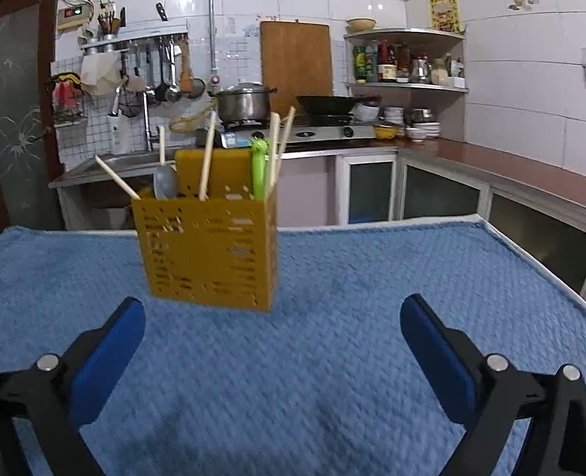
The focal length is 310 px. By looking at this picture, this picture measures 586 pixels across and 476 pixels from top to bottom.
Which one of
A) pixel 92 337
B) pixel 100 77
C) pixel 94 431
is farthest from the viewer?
pixel 100 77

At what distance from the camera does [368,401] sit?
230 millimetres

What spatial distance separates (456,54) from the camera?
1416 millimetres

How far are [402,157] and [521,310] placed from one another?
3.806 feet

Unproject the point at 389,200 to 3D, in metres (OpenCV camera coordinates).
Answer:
(0.480, -0.179, 1.486)

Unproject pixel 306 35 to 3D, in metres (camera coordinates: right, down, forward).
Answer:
(0.096, -1.176, 1.541)

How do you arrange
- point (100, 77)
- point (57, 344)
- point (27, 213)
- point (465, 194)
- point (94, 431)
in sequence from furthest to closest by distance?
point (27, 213)
point (100, 77)
point (465, 194)
point (57, 344)
point (94, 431)

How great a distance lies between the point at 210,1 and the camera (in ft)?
4.249

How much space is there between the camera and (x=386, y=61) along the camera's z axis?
5.071ft

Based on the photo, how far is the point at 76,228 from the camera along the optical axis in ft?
3.513

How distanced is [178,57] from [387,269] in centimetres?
153.8

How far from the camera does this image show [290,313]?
34.1cm

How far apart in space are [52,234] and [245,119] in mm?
981

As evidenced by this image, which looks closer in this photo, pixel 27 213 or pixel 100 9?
pixel 100 9

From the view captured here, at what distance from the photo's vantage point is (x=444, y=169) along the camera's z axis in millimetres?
1110

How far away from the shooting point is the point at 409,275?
403 millimetres

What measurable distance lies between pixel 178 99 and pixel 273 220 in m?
1.370

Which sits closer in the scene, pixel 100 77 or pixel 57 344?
pixel 57 344

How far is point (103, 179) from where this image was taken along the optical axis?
1002 millimetres

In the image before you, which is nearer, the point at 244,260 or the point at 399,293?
the point at 244,260

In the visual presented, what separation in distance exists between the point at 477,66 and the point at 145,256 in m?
1.843

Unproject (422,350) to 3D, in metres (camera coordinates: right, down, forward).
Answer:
(0.042, 0.037, 0.090)

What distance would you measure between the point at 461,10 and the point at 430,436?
2019mm
